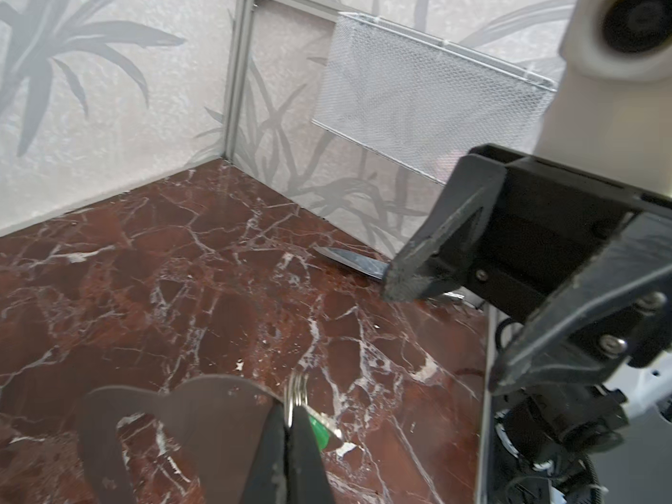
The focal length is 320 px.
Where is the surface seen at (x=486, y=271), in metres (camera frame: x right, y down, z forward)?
(0.076, 0.009, 0.182)

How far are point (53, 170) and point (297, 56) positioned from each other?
1.731 feet

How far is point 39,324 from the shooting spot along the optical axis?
35.2 centimetres

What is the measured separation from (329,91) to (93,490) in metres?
0.648

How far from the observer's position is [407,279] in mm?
139

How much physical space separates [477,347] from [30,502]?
2.054ft

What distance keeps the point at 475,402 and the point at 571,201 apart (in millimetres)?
455

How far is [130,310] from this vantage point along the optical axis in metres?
0.412

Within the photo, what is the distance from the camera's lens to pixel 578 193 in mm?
144

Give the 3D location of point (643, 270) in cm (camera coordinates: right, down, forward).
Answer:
(9.4, 0.5, 11.6)

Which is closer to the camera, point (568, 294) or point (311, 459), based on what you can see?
point (311, 459)

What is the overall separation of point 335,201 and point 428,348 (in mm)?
392

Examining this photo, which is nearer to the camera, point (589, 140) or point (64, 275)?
point (589, 140)

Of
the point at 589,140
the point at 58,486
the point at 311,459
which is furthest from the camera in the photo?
the point at 58,486

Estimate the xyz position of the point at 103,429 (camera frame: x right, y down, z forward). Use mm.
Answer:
(-237, 170, 303)

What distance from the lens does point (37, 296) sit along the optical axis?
14.73 inches

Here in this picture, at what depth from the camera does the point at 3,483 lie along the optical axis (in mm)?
252

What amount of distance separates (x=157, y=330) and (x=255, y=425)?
383 millimetres

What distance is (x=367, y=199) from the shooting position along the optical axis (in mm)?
780

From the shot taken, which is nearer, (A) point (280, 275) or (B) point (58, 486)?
(B) point (58, 486)

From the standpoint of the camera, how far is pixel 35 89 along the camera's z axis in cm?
40.5

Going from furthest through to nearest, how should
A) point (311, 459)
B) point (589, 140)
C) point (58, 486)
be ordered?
point (58, 486) > point (589, 140) > point (311, 459)

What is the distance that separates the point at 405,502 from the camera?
383 mm
